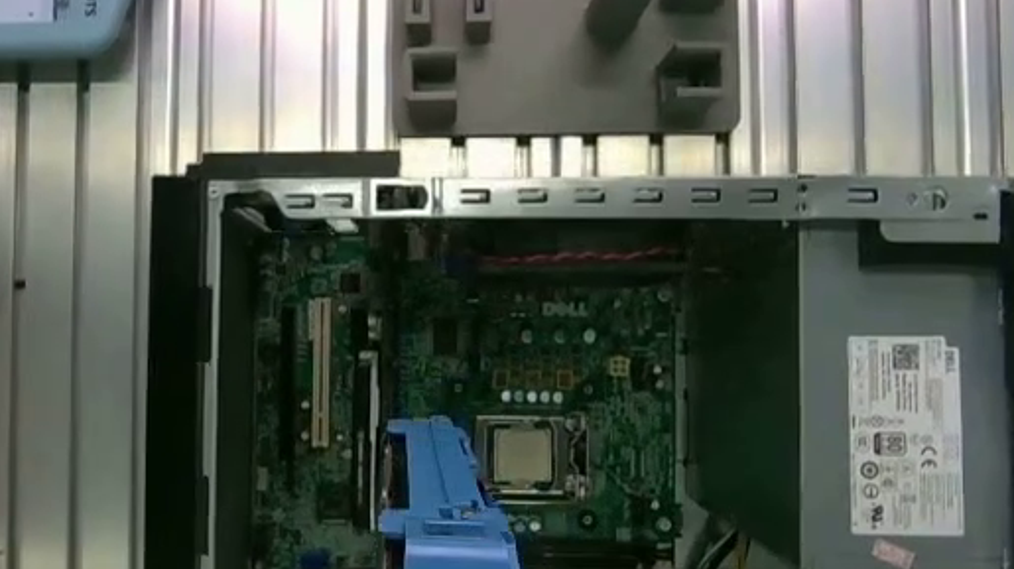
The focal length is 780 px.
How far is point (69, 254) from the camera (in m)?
0.494
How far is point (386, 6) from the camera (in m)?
0.485
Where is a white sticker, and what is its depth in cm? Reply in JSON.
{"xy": [902, 379], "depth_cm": 30.5}
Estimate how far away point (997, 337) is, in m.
0.302
